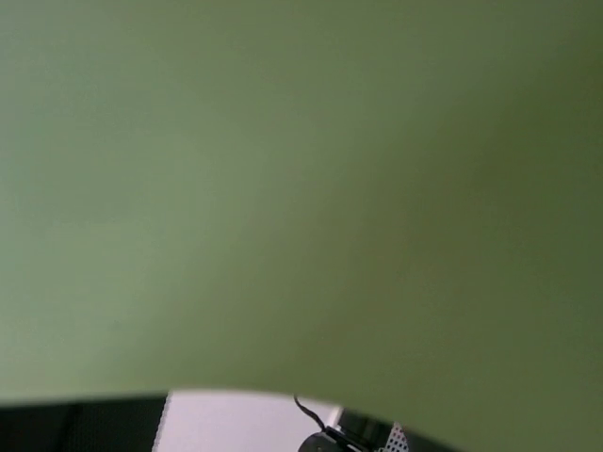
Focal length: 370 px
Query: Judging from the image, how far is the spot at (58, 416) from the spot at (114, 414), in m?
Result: 0.013 m
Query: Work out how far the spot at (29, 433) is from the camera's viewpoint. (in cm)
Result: 5.6 cm
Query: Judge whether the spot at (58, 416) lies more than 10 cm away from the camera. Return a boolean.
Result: false
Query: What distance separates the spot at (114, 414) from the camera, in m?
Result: 0.071 m
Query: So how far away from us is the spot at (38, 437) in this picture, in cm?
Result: 5.7 cm
